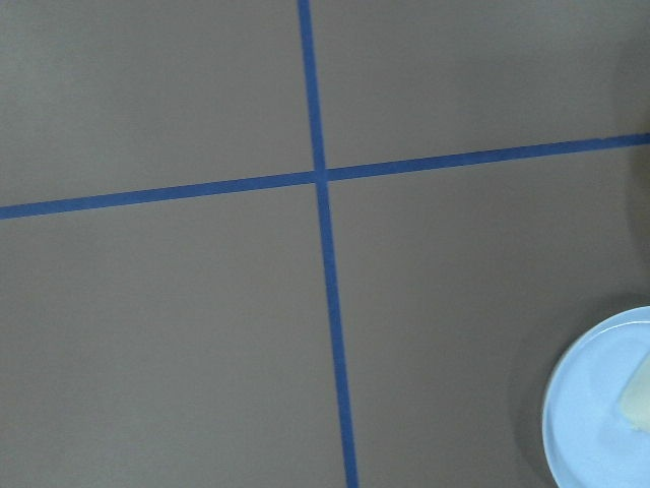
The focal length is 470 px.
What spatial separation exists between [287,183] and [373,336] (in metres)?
0.142

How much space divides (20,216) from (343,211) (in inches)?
10.28

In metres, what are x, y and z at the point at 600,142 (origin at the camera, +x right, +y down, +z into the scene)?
(0.228, -0.086, 0.391)

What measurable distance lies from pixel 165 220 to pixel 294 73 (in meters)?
0.159

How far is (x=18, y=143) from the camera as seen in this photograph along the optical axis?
0.382 meters

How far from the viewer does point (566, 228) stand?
1.277 feet

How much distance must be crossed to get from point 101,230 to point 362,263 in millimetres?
213

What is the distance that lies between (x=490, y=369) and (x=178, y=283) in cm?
26.3

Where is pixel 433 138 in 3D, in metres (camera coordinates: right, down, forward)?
(0.089, -0.089, 0.389)

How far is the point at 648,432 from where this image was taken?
1.263 feet

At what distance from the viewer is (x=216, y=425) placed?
38.0 cm

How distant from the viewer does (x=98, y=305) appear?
380mm

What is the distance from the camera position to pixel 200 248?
38.3cm

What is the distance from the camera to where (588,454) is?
0.384 meters

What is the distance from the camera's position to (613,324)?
0.377 meters

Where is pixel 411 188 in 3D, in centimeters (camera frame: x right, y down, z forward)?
(7.1, -4.8, 38.8)

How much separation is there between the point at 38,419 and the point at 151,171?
0.219m

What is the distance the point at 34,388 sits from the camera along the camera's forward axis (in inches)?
14.87
